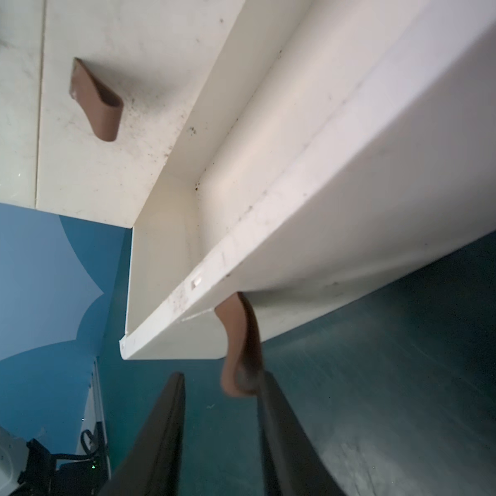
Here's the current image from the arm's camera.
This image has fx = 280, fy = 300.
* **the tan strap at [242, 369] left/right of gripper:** right
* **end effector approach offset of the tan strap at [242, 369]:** 0.7cm
